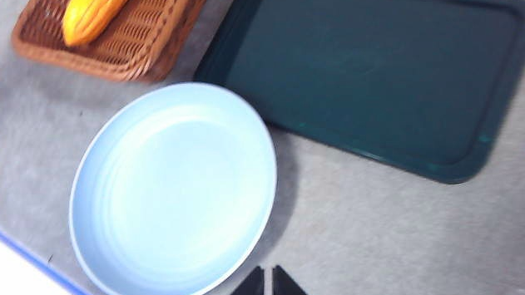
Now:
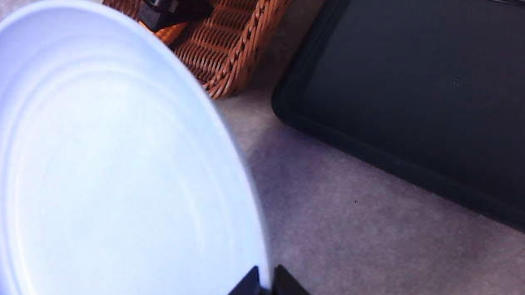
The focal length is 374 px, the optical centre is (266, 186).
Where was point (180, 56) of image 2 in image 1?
[106, 51]
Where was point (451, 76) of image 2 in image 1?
[339, 52]
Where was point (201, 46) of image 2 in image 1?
[126, 41]
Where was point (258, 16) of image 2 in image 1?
[172, 5]
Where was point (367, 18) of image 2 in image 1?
[270, 10]
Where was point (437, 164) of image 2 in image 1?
[331, 123]
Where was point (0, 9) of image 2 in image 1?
out of view
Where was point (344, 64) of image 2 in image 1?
[253, 49]
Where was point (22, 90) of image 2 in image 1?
out of view
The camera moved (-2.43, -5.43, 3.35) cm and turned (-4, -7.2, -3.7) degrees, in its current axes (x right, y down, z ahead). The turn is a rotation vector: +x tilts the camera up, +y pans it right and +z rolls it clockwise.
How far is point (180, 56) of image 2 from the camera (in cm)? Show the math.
In image 1: (106, 51)
Lens distortion: small
With the camera's turn undone = (106, 51) rotated by (4, 7.2, 3.7) degrees = (165, 19)
Parallax in y = 19 - 56 = -37 px
Pixels from centre = 19 - 186 = -167 px
Depth = (focal length * move down - pixels from centre * move ahead) / parallax = (374 * (-5.43) - (-167) * 3.35) / (-37) = (-2030.82 - (-559.45)) / (-37) = -1471.37 / (-37) = 39.8 cm
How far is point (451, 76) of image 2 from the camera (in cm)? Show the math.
In image 1: (339, 52)
Lens distortion: small
With the camera's turn undone = (339, 52) rotated by (4, 7.2, 3.7) degrees = (402, 23)
Parallax in y = 23 - 76 = -53 px
Pixels from centre = 23 - 186 = -163 px
Depth = (focal length * move down - pixels from centre * move ahead) / parallax = (374 * (-5.43) - (-163) * 3.35) / (-53) = (-2030.82 - (-546.05)) / (-53) = -1484.77 / (-53) = 28.0 cm
